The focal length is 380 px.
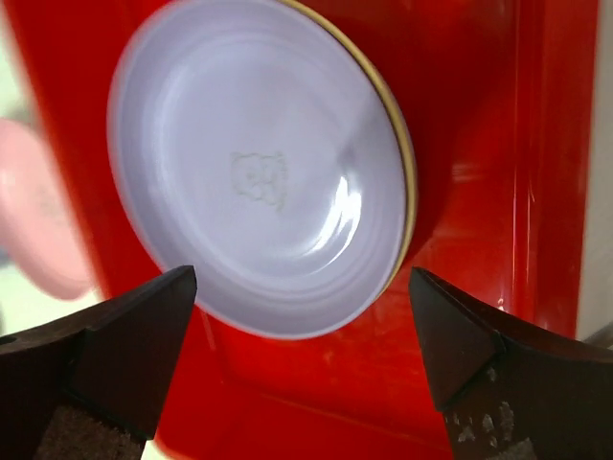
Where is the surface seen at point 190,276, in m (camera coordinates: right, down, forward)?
(-0.048, 0.019, 0.145)

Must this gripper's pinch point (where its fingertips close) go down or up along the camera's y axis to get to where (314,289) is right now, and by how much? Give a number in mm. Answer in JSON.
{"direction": "down", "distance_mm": 21}

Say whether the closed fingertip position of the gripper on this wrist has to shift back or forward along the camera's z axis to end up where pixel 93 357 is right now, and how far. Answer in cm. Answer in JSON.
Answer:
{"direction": "back", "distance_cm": 6.8}

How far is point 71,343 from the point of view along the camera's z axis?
0.07 m

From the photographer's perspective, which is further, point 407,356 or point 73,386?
point 407,356

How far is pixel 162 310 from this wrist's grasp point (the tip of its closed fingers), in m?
0.05

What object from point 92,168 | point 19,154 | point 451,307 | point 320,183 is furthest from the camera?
point 19,154

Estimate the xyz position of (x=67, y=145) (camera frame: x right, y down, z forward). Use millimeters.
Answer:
(-159, -53, 238)

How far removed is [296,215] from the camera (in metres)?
0.23

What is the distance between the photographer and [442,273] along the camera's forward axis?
0.23 m

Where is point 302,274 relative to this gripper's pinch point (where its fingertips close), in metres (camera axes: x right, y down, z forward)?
(-0.002, 0.012, 0.096)

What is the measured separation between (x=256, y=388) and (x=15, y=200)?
0.39 m

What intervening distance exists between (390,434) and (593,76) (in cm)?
26.6

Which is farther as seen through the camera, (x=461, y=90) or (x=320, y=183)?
(x=320, y=183)

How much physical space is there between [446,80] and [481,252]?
97mm

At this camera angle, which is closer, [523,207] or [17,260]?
[523,207]

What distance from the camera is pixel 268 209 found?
242mm

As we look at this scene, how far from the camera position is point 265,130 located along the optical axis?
222mm

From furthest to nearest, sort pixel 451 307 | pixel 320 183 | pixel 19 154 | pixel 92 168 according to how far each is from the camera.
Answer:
pixel 19 154
pixel 92 168
pixel 320 183
pixel 451 307

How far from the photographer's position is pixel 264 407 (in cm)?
33.3

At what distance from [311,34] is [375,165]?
7.0 centimetres

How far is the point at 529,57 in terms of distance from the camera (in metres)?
0.17

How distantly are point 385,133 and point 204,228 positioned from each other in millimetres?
145

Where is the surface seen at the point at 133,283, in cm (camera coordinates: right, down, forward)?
(-13.7, 4.2, 28.3)

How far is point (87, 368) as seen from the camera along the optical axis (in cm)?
8.0

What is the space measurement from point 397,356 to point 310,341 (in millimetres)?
72

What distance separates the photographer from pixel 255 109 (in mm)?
219
